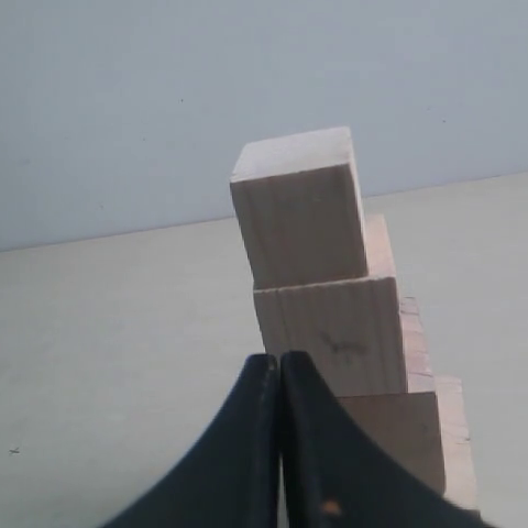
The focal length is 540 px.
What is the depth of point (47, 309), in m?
0.576
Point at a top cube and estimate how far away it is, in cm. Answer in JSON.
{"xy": [295, 189], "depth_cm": 16.4}
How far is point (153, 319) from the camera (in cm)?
52.4
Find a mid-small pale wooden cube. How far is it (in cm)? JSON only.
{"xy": [343, 321], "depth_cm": 18.3}
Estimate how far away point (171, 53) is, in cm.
62.6
